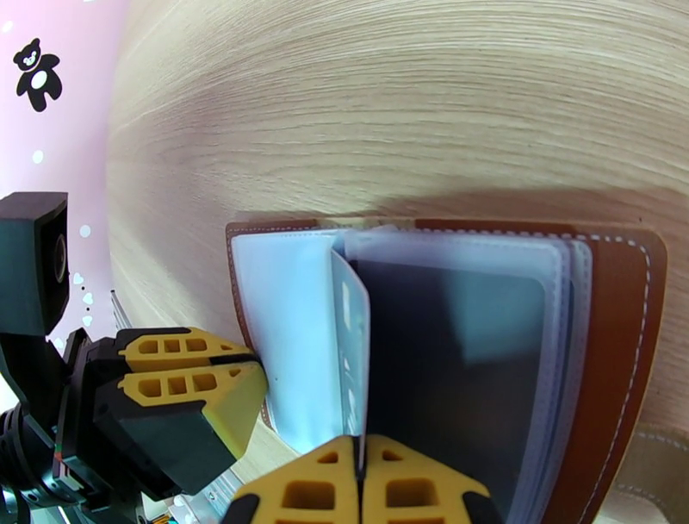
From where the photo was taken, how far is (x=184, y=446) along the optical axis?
116 millimetres

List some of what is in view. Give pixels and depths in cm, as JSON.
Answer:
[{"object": "table", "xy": [387, 103], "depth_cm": 9.3}, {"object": "card holder", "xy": [622, 345], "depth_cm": 5.9}]

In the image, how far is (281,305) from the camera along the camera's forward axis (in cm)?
13.6

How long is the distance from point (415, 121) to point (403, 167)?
1.3 cm

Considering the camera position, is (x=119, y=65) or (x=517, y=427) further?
(x=119, y=65)

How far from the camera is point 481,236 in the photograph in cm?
8.0

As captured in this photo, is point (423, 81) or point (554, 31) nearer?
point (554, 31)

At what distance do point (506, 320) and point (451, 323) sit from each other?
15 millimetres

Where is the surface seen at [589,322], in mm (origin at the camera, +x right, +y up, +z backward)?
(49, -11, -64)

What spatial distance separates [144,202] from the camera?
0.905ft

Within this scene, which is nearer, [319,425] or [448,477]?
[448,477]

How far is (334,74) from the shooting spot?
103 mm

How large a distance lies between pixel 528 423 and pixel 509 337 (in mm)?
23

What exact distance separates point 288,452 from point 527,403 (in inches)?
5.39

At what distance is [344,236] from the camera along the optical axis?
0.358 ft

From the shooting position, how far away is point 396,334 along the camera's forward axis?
0.328 ft

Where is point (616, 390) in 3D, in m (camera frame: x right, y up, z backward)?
(0.057, -0.026, -0.060)

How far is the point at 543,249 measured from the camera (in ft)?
0.227
